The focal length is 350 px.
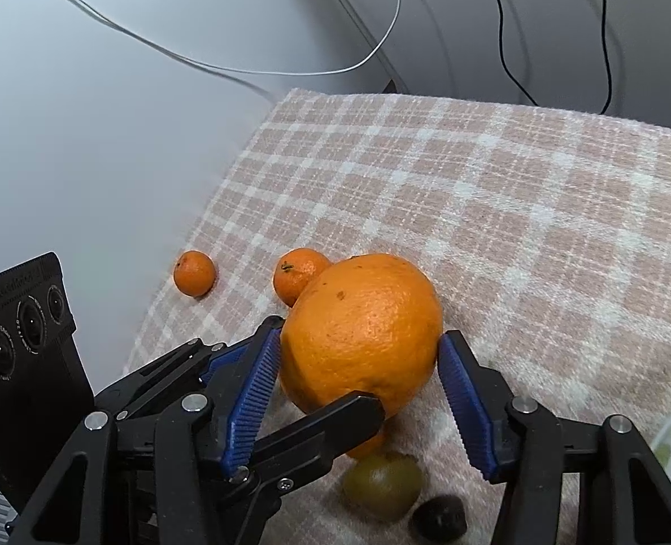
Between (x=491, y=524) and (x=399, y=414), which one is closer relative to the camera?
(x=491, y=524)

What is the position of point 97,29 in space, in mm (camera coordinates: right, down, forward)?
(-230, -220, 207)

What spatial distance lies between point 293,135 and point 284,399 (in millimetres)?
236

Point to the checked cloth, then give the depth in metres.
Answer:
(550, 208), 0.152 metres

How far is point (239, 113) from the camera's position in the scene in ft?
1.147

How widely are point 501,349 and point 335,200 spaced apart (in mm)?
152

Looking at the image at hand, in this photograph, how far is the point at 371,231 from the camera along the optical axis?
213 millimetres

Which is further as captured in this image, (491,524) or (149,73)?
(149,73)

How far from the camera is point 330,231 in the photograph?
9.21 inches

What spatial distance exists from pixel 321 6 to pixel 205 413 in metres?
0.469

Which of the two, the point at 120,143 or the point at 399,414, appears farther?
the point at 120,143

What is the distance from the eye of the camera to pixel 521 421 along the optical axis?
0.069 m

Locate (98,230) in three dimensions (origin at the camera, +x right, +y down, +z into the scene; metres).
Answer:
(-0.237, -0.037, 0.287)

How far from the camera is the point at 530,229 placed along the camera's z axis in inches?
6.14

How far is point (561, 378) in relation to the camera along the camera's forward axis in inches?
4.81

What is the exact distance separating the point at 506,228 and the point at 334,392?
121 millimetres

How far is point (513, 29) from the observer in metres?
0.280

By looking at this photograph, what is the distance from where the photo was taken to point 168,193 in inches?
12.87
